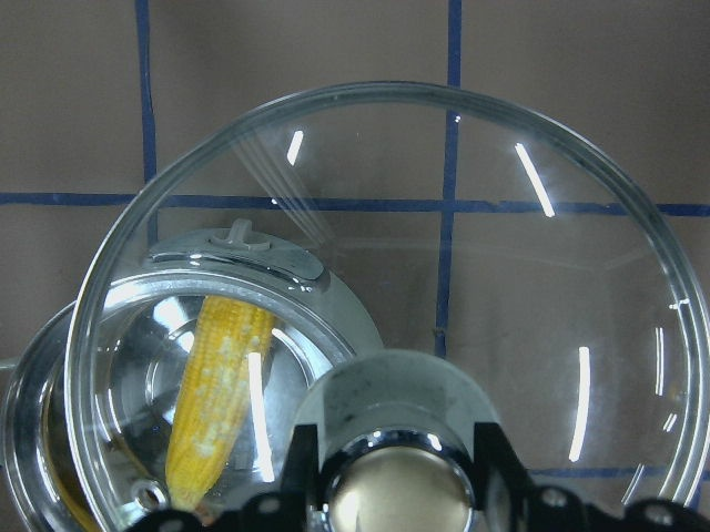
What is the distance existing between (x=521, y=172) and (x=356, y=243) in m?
0.144

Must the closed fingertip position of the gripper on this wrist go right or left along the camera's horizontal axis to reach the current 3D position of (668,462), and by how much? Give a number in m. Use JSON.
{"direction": "right", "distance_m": 0.113}

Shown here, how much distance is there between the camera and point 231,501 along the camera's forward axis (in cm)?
39.2

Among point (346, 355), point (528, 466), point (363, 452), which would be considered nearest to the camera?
point (363, 452)

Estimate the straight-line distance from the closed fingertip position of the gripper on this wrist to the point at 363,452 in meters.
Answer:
0.021

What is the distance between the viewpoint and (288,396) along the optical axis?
0.404 metres

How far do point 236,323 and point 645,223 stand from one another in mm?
246

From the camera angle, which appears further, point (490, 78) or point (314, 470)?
point (490, 78)

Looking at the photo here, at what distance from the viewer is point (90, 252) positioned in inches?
16.75

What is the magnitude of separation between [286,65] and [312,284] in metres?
0.185

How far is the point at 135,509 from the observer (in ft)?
0.682

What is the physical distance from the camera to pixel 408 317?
435 millimetres

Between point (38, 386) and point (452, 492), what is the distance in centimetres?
28.0

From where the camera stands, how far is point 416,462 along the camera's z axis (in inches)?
5.57

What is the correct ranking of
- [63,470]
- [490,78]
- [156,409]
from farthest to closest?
1. [490,78]
2. [156,409]
3. [63,470]

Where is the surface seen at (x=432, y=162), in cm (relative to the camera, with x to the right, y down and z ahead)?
(6.0, -8.3, 41.1)

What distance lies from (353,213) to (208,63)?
161 millimetres

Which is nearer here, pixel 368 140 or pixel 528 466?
pixel 368 140

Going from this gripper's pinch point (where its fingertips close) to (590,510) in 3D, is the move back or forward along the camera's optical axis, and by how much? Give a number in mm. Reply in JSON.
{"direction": "back", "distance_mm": 47}

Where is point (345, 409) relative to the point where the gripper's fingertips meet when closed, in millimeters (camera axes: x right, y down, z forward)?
(-15, -13, 1)

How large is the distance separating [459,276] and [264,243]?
17.4 cm

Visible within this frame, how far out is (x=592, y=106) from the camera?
1.324 feet

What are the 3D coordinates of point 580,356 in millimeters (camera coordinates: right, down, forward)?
(191, 77, 440)

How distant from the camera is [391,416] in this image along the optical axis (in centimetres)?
15.1

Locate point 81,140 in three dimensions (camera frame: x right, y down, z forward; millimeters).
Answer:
(-219, -100, 410)

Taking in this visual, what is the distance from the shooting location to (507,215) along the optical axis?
419mm

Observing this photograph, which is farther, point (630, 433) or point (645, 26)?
point (630, 433)
